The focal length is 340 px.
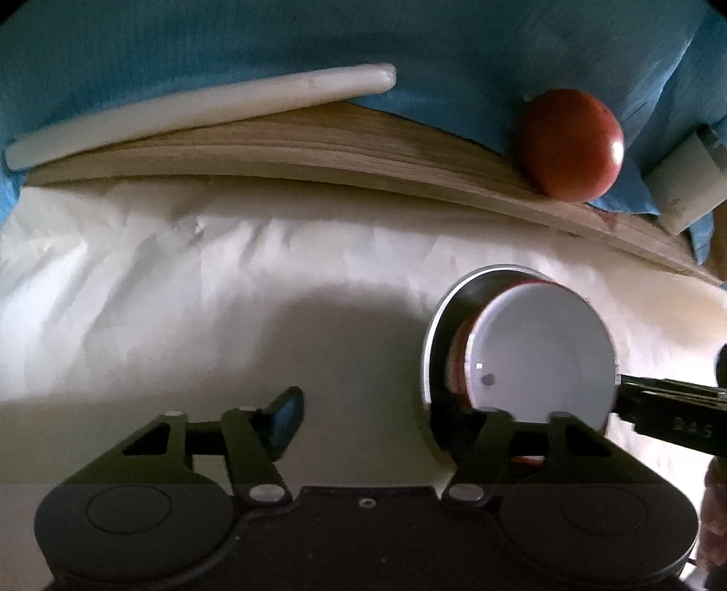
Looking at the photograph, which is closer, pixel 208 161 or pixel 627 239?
pixel 208 161

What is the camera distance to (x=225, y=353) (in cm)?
17.0

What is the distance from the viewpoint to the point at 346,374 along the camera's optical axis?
18.1 cm

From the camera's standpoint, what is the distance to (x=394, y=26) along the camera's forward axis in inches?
5.43

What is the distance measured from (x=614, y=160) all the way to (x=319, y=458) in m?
0.231

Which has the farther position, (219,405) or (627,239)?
(627,239)

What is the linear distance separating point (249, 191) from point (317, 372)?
12.3 centimetres

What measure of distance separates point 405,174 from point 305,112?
6.6 cm

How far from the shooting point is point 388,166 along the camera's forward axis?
0.160m

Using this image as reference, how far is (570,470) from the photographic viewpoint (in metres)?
0.061

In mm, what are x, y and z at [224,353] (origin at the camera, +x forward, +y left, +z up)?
(170, 77, -21)

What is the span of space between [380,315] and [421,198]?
0.086 metres

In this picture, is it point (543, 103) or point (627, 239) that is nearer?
point (543, 103)

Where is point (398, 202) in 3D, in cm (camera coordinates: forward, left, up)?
(21.7, -2.0, 7.4)

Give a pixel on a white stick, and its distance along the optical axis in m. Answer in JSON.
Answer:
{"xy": [196, 109], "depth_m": 0.129}

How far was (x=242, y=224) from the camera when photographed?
0.643 ft

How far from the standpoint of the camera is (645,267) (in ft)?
0.787

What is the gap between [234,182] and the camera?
0.199 meters
